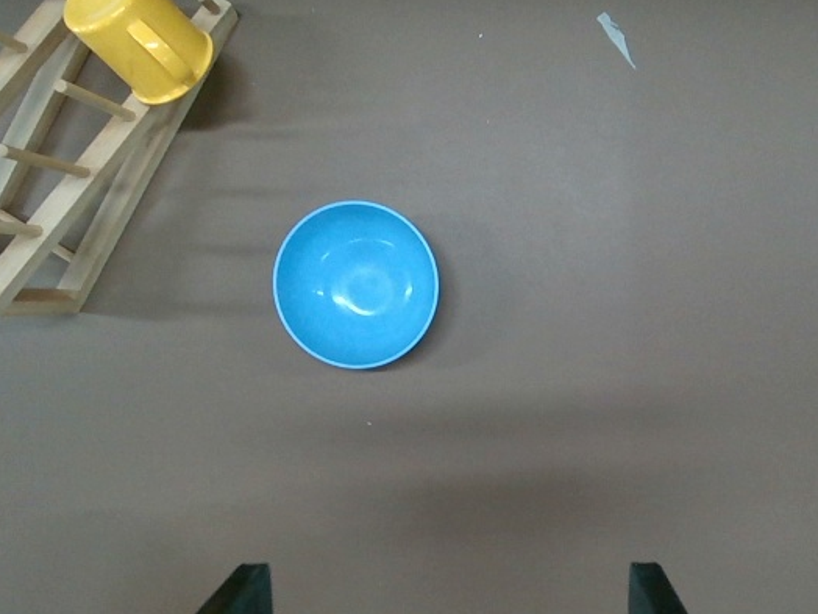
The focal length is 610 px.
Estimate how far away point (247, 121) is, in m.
0.529
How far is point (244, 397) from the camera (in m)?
0.552
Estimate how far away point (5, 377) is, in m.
0.557
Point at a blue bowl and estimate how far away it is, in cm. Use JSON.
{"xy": [356, 285], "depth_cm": 53.2}
